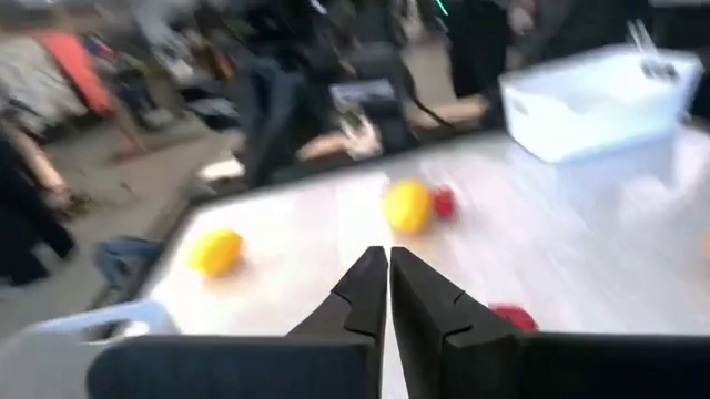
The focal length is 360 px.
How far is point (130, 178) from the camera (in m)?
3.584
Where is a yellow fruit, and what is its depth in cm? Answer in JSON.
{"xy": [407, 198], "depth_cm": 38.9}
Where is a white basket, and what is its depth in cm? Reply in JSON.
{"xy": [597, 98], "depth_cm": 53.2}
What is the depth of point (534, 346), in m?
0.035
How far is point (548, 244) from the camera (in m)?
0.340
